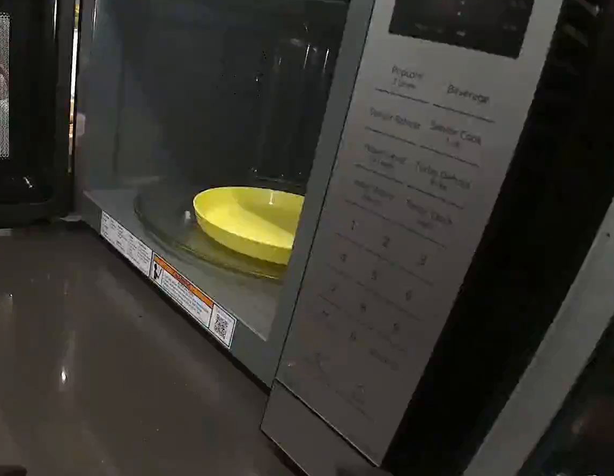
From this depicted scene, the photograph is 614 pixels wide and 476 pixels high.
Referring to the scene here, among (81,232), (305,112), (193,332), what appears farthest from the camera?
(305,112)

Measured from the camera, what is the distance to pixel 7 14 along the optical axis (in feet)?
1.585

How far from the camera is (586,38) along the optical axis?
0.212m

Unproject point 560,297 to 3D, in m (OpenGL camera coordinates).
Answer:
(0.098, -0.021, -0.213)

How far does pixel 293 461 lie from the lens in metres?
0.333

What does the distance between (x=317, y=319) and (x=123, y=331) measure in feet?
0.698

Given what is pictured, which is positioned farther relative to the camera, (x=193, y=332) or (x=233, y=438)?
(x=193, y=332)

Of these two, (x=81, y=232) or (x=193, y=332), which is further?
(x=81, y=232)

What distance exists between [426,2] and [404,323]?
0.449ft

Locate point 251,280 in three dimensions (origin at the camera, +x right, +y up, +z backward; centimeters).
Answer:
(-4.4, -3.3, -45.6)

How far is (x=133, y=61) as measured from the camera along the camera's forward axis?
1.926 feet

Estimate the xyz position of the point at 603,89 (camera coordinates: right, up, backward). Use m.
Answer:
(0.118, 0.060, -0.222)

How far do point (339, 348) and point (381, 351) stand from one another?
27 millimetres

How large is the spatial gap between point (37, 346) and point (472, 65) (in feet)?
1.132

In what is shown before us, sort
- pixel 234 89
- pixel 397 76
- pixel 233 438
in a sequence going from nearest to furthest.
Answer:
1. pixel 397 76
2. pixel 233 438
3. pixel 234 89

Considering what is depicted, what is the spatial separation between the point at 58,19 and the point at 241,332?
378mm

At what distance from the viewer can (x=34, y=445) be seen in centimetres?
28.0

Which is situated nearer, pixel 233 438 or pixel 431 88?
pixel 431 88

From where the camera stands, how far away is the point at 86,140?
57.9 centimetres

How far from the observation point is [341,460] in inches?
11.12

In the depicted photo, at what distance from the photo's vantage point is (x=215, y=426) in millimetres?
344

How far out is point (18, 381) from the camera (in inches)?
12.96

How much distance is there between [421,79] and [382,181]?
0.150 feet
